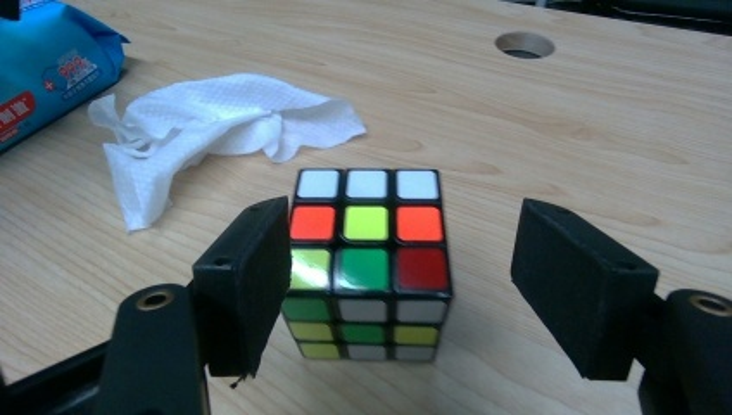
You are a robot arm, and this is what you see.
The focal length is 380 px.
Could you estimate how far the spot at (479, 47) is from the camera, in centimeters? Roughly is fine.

32 cm

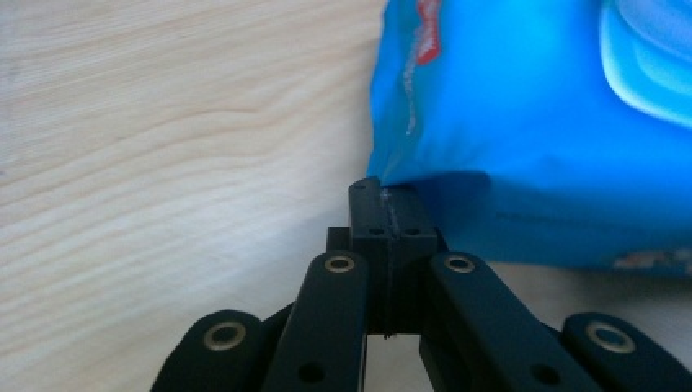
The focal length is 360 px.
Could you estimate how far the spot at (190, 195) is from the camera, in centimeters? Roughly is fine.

15 cm

